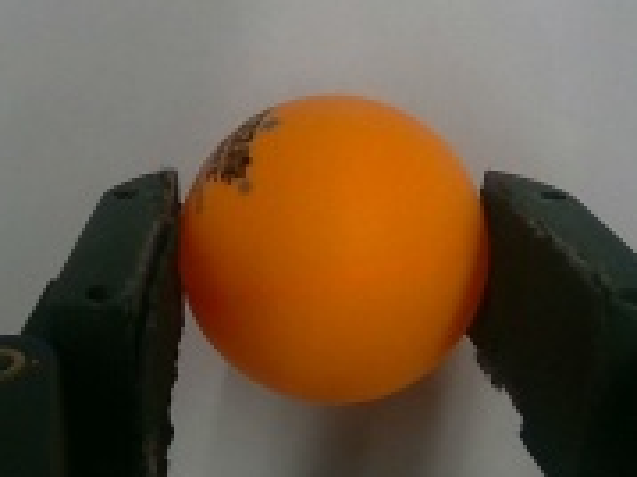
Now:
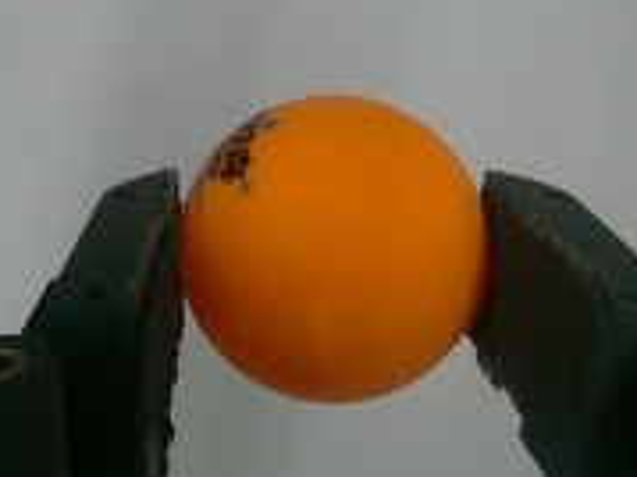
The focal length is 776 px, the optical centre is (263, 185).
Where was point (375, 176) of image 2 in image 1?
moved
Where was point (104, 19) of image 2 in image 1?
out of view
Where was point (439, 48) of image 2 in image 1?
out of view
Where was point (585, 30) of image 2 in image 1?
out of view
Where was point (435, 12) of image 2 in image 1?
[623, 47]
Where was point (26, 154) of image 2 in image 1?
out of view
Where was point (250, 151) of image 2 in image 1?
on the gripper
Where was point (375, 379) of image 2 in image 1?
on the gripper
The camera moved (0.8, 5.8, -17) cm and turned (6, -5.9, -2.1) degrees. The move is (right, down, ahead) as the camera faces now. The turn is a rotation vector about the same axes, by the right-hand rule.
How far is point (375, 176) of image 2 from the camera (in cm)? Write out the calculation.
Match in image 1: it moved, so can't triangulate
Depth by eye ≈ 8.1 cm
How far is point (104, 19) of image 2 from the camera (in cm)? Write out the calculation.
Match in image 1: out of view, so can't triangulate
Depth by eye ≈ 32.9 cm
